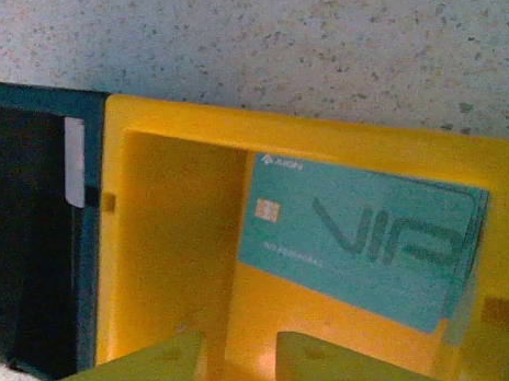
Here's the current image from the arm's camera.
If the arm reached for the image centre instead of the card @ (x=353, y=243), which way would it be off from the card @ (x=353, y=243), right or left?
left
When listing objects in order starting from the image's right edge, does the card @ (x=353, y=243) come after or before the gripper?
before
